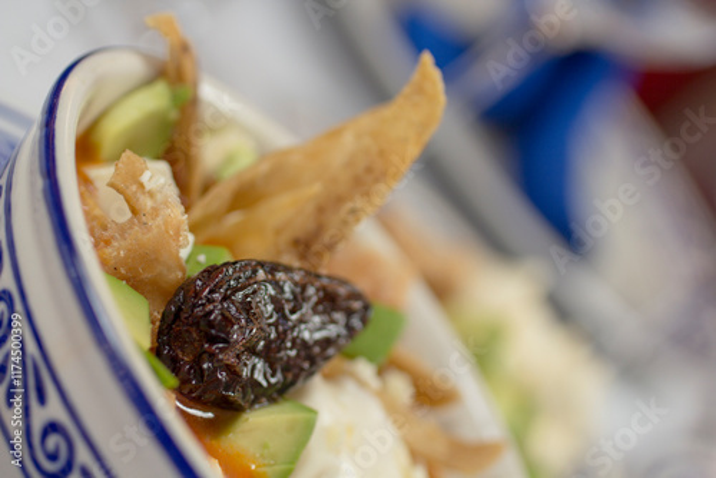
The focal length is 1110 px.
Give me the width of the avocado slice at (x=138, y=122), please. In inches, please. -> About 0.6 in.
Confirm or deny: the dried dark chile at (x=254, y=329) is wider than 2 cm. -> Yes.
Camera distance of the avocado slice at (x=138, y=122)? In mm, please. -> About 254 mm.
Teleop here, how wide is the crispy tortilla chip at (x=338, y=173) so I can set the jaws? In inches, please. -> About 0.9 in.
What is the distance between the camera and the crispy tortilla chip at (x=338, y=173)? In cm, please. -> About 26.8 cm.
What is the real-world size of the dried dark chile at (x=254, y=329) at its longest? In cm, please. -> About 4.5 cm.
